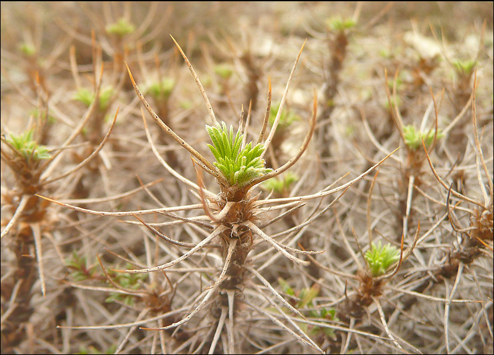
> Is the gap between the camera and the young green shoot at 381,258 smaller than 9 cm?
no
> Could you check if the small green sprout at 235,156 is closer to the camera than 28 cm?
yes
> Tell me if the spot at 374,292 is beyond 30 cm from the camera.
no
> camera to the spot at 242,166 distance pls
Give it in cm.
11.7 cm
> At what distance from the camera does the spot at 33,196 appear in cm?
15.6 cm
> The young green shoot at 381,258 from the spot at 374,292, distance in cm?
1.3 cm
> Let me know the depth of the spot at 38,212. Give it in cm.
16.0 cm
